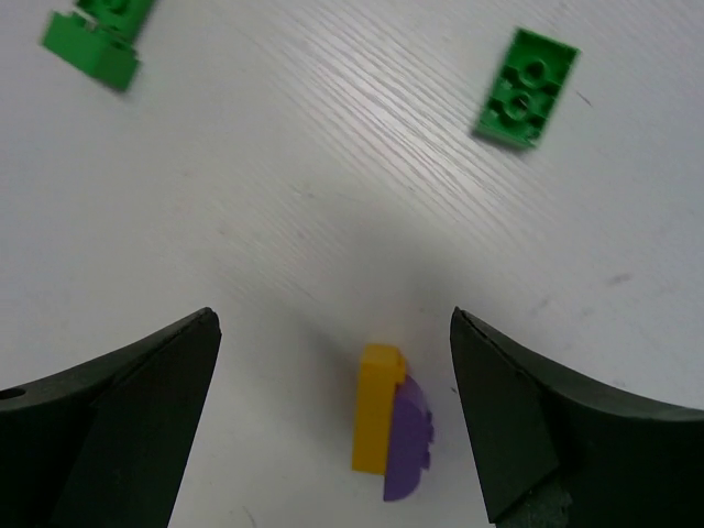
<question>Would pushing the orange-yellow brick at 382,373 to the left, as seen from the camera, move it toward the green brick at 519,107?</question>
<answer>no</answer>
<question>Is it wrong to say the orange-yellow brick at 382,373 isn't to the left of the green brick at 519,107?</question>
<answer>yes</answer>
